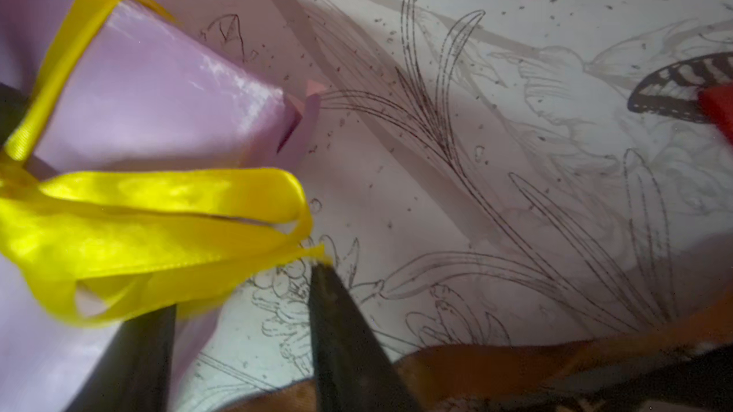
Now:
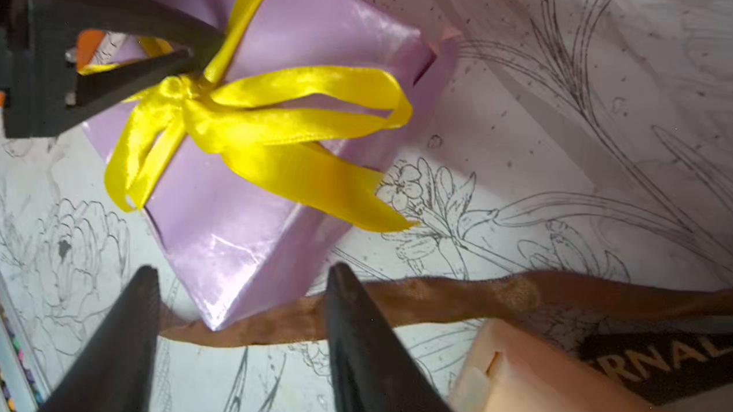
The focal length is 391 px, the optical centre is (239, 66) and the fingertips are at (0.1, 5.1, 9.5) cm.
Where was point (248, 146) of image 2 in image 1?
[94, 273]
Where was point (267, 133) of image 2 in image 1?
[126, 254]
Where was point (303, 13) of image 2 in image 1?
[139, 67]
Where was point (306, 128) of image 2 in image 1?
[182, 248]
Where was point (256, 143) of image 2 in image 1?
[108, 270]
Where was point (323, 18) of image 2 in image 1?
[165, 74]
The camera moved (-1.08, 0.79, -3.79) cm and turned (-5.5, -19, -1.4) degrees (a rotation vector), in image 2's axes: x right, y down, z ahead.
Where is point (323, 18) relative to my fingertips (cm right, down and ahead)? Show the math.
Match in image 1: (165, 74)
Lens distortion: small, but non-square pixels can throw off triangulation
Estimated depth ≈ 15.1 cm
Right of the camera ≈ 3.2 cm
Down from the camera ≈ -1.7 cm
Offset = (right, down, depth) - fingertips = (3.2, -1.7, 15.1) - (0.1, 5.1, 9.5) = (3.1, -6.8, 5.6) cm
If I closed now, would that point be between the fingertips? no
